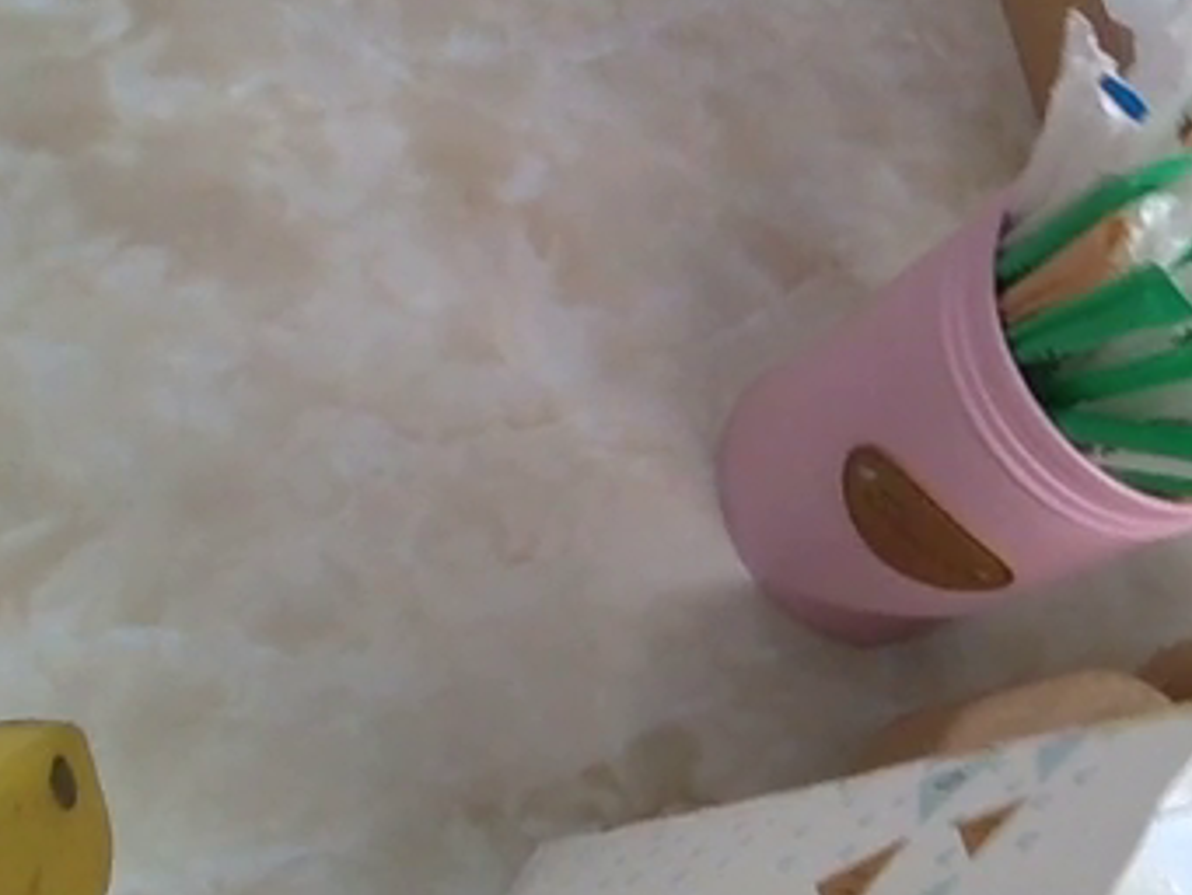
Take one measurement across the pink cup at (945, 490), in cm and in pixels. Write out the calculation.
Actual size ≈ 9.2 cm
Edge pixels: (832, 329), (1018, 592)
Size in pixels = √((1018 − 832)² + (592 − 329)²) = 322 px
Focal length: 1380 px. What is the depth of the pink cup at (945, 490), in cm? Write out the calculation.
Depth = focal length × actual size / size in pixels = 1380 × 9.2 / 322 = 39.4 cm
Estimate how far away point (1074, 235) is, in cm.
30.5
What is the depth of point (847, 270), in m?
0.530
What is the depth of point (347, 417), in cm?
42.4
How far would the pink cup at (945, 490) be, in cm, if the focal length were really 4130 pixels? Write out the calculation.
Depth = focal length × actual size / size in pixels = 4130 × 9.2 / 322 = 118.0 cm
